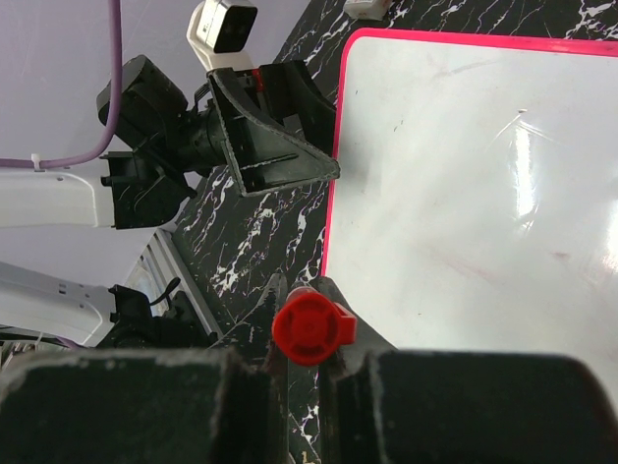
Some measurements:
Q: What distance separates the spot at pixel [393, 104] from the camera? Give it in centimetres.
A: 26.5
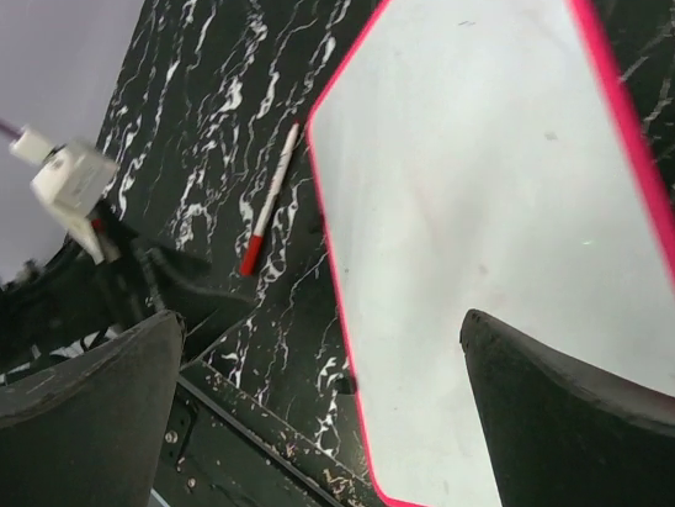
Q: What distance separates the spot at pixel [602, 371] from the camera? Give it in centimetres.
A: 9.5
